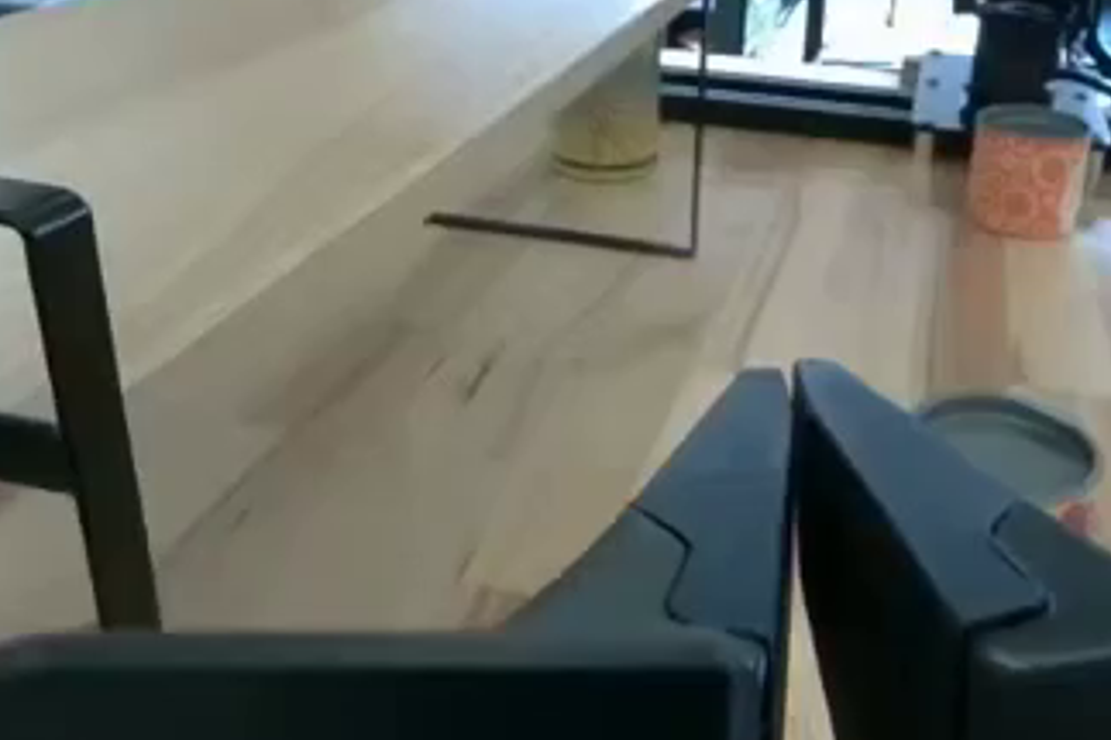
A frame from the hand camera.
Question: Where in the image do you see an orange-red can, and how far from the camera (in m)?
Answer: (1033, 173), 0.598 m

